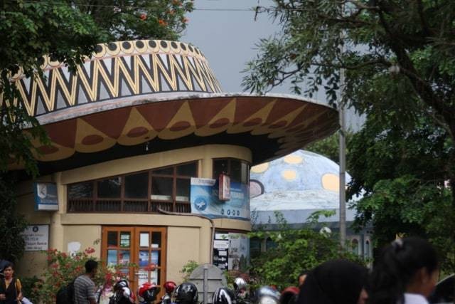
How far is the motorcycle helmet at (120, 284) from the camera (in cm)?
1753.1
